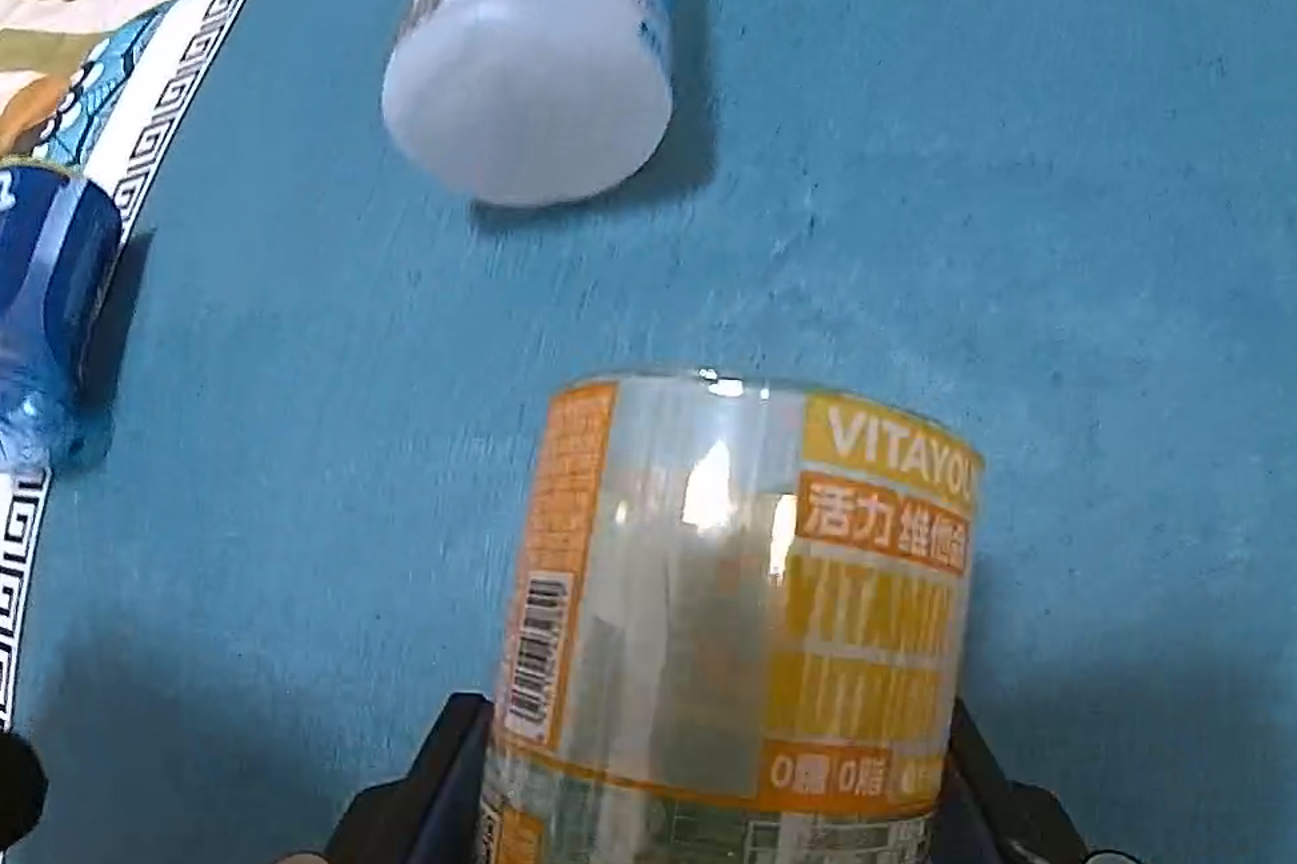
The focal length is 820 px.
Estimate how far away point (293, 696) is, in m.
0.167
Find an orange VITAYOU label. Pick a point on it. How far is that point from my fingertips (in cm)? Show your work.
Where the fingertips would meet: pixel (705, 729), depth ≈ 12.9 cm
Orange VITAYOU label: pixel (865, 619), depth ≈ 8.1 cm
Forward = object depth - fingertip depth = 8.1 - 12.9 = -4.8 cm
Right of the fingertips ≈ 1.6 cm
Down from the fingertips ≈ -2.5 cm
Straight-line distance = sqrt(forward^2 + right^2 + down^2) = sqrt((-4.8)^2 + 1.6^2 + (-2.5)^2) = 5.6 cm
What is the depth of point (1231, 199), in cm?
14.9
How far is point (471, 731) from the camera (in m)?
0.097
